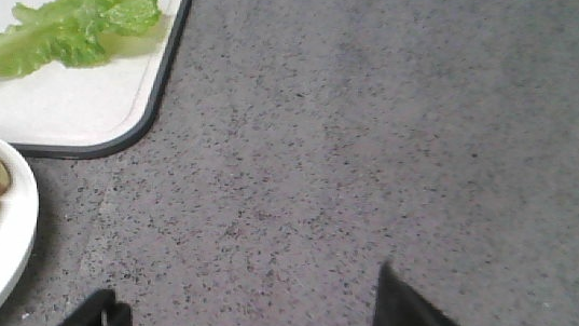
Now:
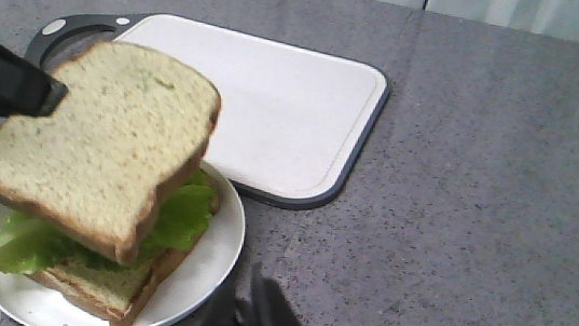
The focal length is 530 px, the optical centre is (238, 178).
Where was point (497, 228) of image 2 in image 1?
[322, 112]
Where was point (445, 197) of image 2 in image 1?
[266, 94]
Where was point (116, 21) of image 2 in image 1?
out of view
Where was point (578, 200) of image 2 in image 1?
[396, 60]
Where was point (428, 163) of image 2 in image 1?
[243, 64]
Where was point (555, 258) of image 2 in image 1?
[383, 126]
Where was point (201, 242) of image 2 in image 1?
out of view
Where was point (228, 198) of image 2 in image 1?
[14, 167]
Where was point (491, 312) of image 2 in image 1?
[329, 202]
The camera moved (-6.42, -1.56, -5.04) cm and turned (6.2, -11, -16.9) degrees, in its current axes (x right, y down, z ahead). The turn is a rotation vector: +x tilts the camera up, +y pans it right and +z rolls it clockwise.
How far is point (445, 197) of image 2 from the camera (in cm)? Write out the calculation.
Match in image 1: (266, 94)
Lens distortion: small
Without the rotation = (266, 94) rotated by (-6.2, 11, 16.9) degrees = (384, 177)
Parallax in x = 384 - 445 = -61 px
Pixels from centre = 384 - 238 = 146 px
Depth = (focal length * move right - pixels from centre * move ahead) / parallax = (530 * (-6.42) - 146 * (-5.04)) / (-61) = (-3402.6 - (-735.84)) / (-61) = -2666.76 / (-61) = 43.7 cm
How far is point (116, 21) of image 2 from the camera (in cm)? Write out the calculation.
Match in image 1: out of view, so can't triangulate
Estimated depth: about 64.0 cm
